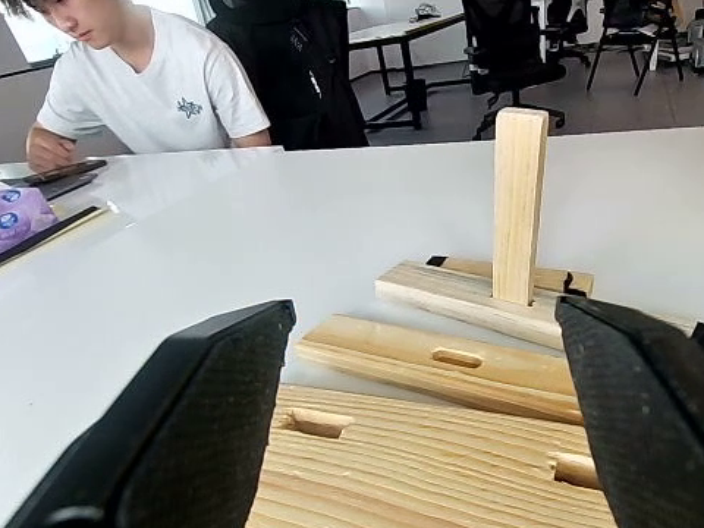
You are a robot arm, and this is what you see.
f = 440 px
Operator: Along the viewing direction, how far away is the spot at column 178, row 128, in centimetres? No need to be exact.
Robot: About 108 cm.
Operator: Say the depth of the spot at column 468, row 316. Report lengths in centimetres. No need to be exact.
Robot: About 30 cm.
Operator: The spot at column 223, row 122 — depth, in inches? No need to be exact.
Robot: About 42 in.
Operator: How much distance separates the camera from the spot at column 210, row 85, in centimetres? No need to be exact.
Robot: About 104 cm.
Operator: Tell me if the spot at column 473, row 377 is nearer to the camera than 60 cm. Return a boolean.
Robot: True
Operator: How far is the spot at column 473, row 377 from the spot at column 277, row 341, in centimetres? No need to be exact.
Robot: About 17 cm.
